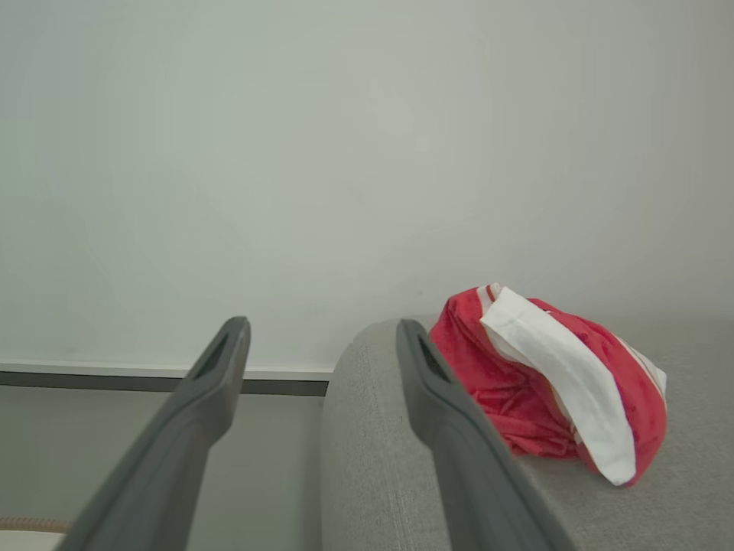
Which has more distance from the camera: point x=434, y=73 or point x=373, y=414? Reply in plain English.
Answer:
Point x=434, y=73, I'd say.
Let me know the depth of point x=112, y=451. Reply in plain English.
Answer:
Close to 23.4 inches.
i need the depth for point x=70, y=288
Reply in plain English.
Answer:
The camera is 24.9 inches from point x=70, y=288.
How far is point x=332, y=239 to point x=112, y=451? Reply in plain English.
Answer:
Straight line: 21.4 inches.
Give the 3D distance separating point x=492, y=33 and point x=373, y=414. Reply in plain English.
Answer:
I get 21.4 inches.
What distance separates point x=332, y=239 from the camera? Reply in plain English.
Answer:
It's about 25.8 inches away.
How far from the camera would you say point x=516, y=317 is? Reply in plain English.
Answer:
Around 9.9 inches.
what is distance of point x=492, y=33 to the camera
Reply in plain English.
Answer:
Estimated at 22.1 inches.
